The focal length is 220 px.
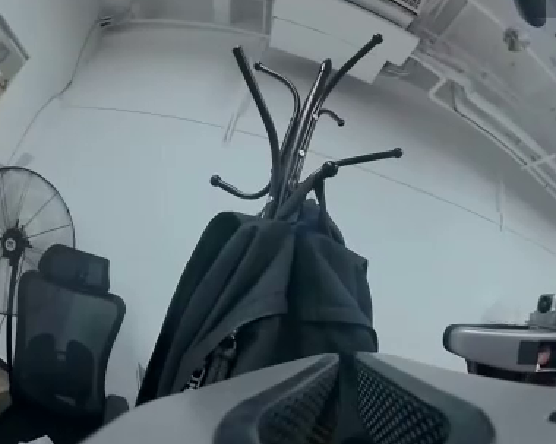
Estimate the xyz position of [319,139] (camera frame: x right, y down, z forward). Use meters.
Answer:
(0.273, -0.588, 1.507)

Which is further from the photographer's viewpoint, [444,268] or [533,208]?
[533,208]

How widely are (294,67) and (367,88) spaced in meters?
0.633

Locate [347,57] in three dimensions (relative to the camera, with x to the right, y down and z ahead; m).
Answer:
(0.441, -1.243, 1.401)

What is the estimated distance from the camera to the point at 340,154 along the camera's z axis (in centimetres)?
149.3

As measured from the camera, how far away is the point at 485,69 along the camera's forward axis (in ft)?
3.898

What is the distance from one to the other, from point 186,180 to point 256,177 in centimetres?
44.4

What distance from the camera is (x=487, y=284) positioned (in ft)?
4.350

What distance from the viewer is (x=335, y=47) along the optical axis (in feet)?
4.466

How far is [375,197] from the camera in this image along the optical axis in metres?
1.434

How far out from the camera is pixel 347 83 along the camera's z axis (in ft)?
5.378

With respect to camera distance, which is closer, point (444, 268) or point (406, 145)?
point (444, 268)

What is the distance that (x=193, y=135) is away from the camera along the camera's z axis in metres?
1.495

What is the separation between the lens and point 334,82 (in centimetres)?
40.9

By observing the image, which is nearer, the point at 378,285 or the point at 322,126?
the point at 378,285

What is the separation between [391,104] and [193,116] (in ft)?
5.126

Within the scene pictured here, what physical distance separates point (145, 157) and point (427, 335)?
2326 millimetres

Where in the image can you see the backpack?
(264, 289)
